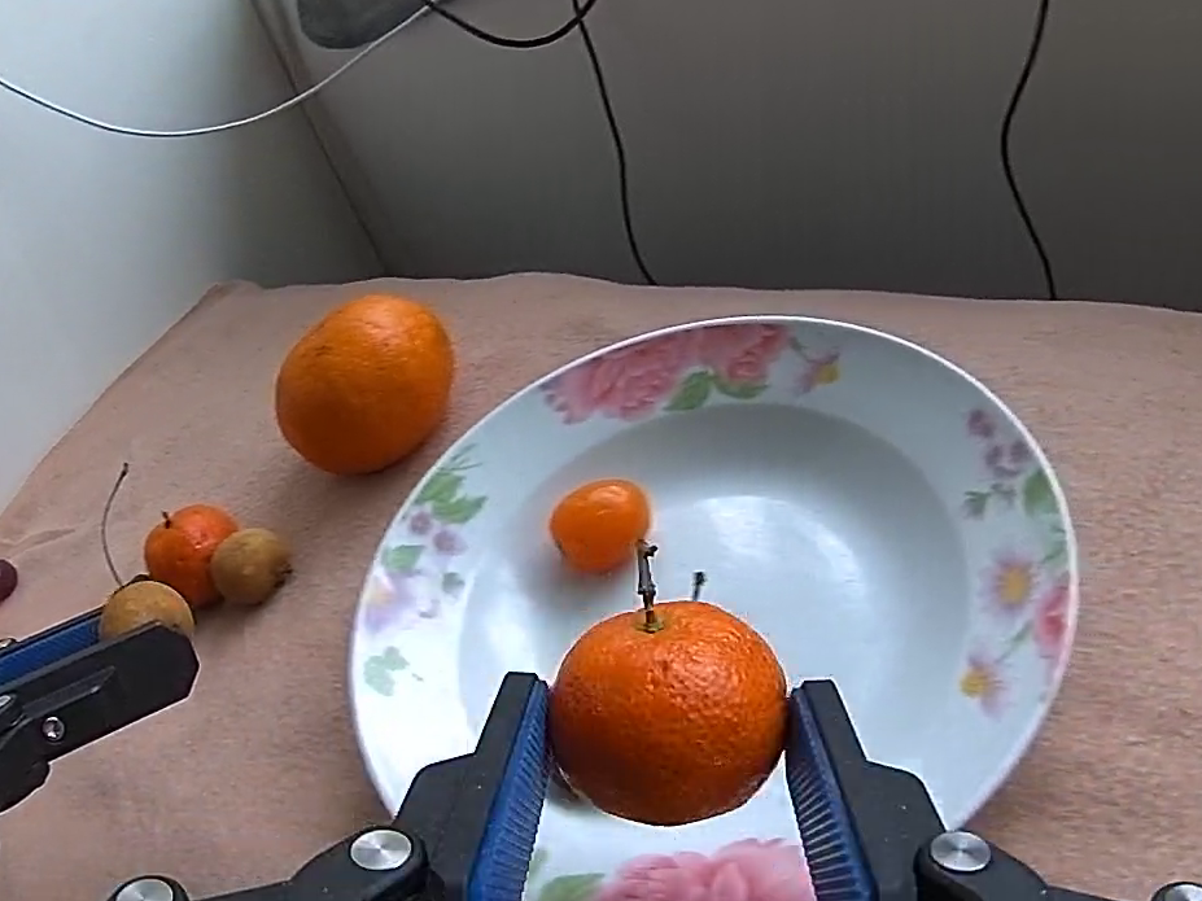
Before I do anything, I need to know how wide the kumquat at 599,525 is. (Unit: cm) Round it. 3 cm.
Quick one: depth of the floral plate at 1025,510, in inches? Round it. 7 in.
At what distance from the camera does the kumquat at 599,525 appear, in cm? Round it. 22 cm.
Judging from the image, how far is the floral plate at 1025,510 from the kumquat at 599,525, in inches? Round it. 4 in.
